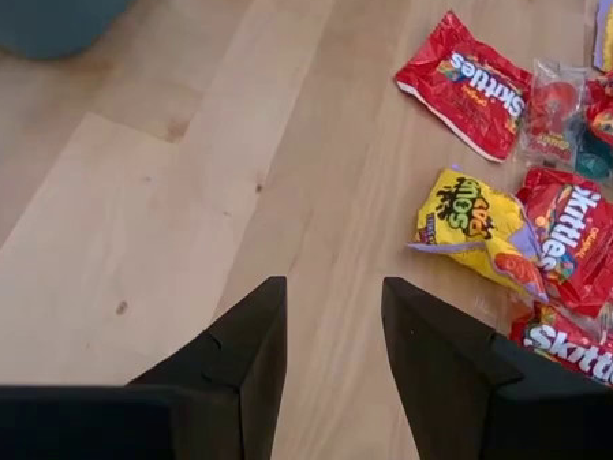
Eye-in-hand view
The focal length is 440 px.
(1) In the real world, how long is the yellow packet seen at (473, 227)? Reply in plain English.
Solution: I make the yellow packet seen at (473, 227) about 6.1 centimeters.
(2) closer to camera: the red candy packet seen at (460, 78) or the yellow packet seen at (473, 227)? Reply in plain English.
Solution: The yellow packet is the nearer one.
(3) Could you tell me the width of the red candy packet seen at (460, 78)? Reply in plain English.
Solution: 7.9 centimeters or so.
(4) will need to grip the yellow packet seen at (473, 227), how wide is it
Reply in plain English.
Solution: Looks like 4.2 centimeters.
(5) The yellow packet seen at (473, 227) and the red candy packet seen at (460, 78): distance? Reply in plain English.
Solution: I'd say 10.7 centimeters.
